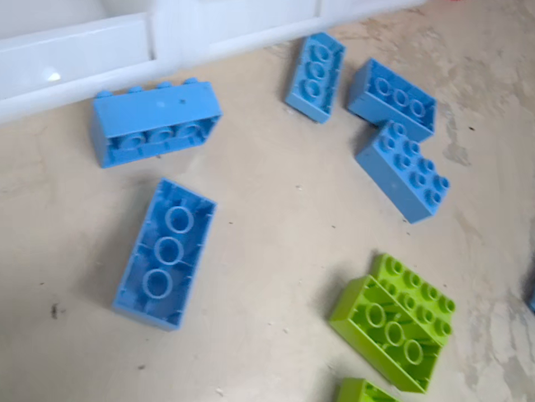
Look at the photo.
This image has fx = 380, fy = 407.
Q: Is the blue brick located at x=164, y=254 small enough across to fit between gripper fingers set to 8cm?
A: yep
Q: Does the blue brick located at x=164, y=254 have to shift right or left so it's in the horizontal middle of the photo?
A: right
